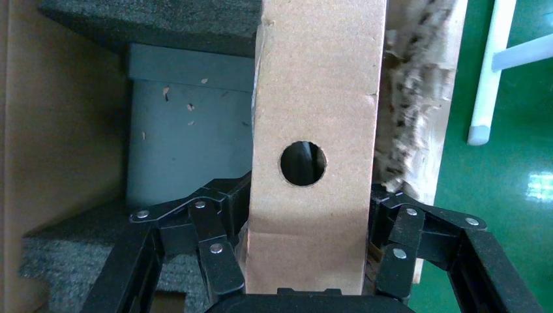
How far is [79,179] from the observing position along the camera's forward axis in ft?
1.062

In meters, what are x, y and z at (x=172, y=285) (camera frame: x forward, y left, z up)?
(0.280, 0.105, -0.125)

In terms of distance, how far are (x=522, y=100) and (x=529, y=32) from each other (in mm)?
74

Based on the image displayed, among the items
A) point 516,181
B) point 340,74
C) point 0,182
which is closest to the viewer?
point 340,74

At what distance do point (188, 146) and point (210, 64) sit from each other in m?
0.101

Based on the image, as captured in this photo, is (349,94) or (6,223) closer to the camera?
(349,94)

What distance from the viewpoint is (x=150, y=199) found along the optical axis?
36.3 centimetres

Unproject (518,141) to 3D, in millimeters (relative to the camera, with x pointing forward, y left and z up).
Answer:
(339, -289, 22)

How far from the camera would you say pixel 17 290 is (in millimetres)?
276

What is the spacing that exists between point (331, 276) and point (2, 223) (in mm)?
304

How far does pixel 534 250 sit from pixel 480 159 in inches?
5.93

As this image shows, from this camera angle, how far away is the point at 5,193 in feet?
0.835

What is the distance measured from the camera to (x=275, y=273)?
12.3 centimetres

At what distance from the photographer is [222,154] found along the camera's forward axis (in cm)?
35.3

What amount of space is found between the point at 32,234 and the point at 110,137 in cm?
13.1

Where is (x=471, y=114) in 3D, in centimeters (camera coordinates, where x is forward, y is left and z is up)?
(33.3, -22.7, 5.3)

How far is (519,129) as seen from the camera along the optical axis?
1.105 ft

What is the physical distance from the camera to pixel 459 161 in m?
0.343

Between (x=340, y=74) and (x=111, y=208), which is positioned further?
(x=111, y=208)

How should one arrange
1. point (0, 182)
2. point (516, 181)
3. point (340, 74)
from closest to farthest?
point (340, 74) < point (0, 182) < point (516, 181)

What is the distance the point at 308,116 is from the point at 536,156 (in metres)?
0.377

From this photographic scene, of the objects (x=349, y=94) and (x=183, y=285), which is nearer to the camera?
(x=349, y=94)

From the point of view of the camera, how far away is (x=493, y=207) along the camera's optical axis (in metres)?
0.355
